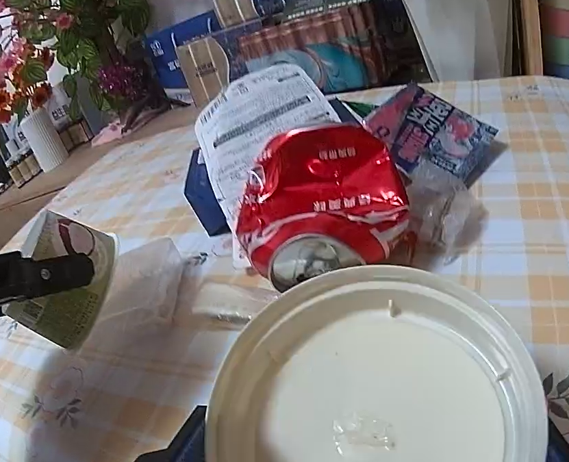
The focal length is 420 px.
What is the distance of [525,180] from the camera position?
27.5cm

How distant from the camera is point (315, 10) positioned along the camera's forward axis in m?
0.696

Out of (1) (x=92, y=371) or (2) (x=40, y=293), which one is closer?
(2) (x=40, y=293)

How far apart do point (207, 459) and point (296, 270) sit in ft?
0.386

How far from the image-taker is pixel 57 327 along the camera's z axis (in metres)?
0.218

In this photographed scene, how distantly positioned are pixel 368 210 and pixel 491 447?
0.155 m

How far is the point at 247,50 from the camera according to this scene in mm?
641

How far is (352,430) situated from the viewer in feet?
0.334

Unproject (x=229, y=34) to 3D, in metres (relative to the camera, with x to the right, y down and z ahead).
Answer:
(-0.126, -0.401, 0.794)

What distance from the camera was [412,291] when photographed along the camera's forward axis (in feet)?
0.373

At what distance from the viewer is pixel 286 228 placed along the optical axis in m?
0.203

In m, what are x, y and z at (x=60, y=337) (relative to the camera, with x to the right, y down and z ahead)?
(-0.137, 0.056, 0.221)

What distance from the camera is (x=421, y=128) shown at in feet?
1.034

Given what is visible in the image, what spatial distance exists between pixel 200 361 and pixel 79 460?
9.5 cm

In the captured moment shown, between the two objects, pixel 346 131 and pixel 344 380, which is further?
pixel 346 131

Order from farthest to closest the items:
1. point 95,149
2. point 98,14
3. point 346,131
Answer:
point 95,149 > point 98,14 > point 346,131

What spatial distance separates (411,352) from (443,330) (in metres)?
0.011
